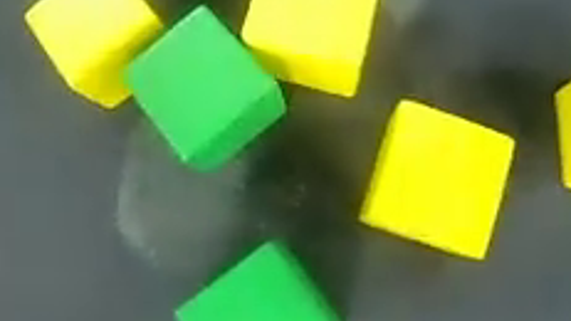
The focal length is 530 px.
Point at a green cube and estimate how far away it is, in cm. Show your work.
Location: (201, 87)
Edge pixels: (157, 130), (250, 52)
Span in the image = √((250 − 157)² + (130 − 52)²) = 121 px
Actual span ≈ 2.9 cm
Depth = focal length × actual span ÷ span in the image = 530 × 2.9 ÷ 121 = 12.7 cm
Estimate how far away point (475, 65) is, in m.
0.134
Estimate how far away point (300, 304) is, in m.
0.113
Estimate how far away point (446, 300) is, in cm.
13.4
